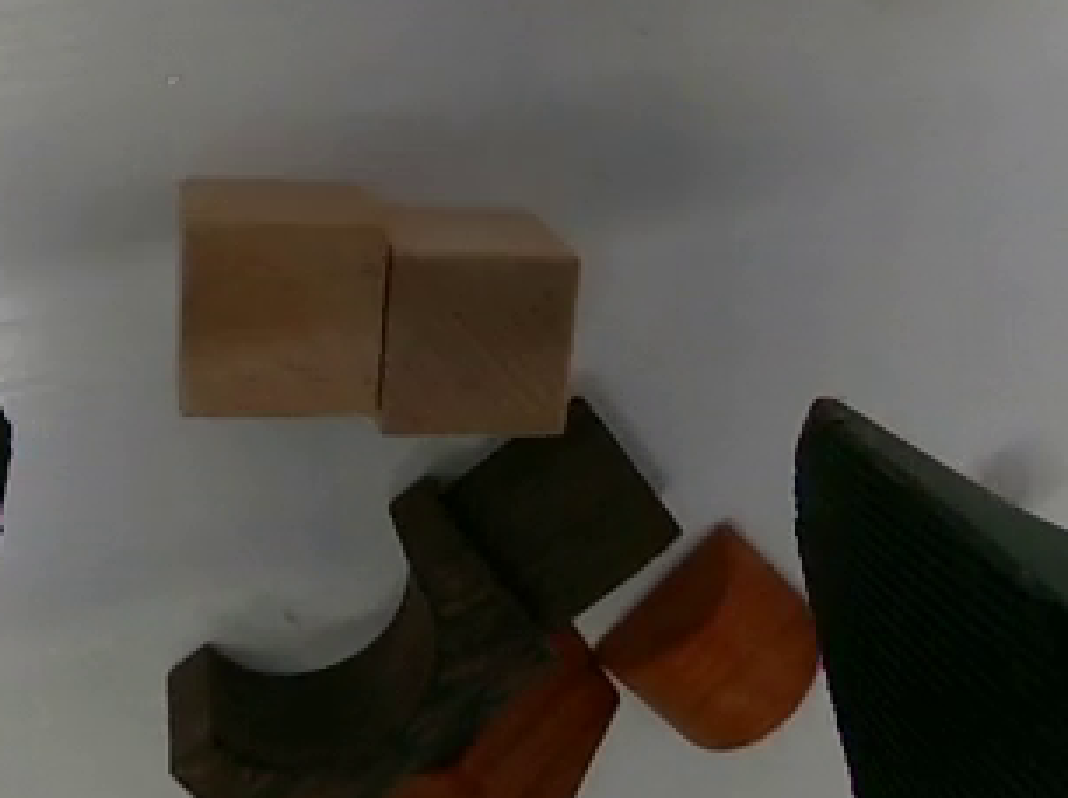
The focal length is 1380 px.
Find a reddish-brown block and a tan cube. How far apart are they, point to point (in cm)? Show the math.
Reddish-brown block: pixel (719, 645), depth ≈ 24.9 cm
Tan cube: pixel (285, 260), depth ≈ 20.0 cm
Offset in the image plane ≈ 10.1 cm
Depth offset = 24.9 − 20.0 = 4.9 cm
Distance = √(offset in the image plane² + depth offset²) = √(10.1² + 4.9²) = 11.2 cm
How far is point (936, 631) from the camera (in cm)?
10.4
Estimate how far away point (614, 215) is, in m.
0.24
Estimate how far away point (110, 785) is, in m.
0.25
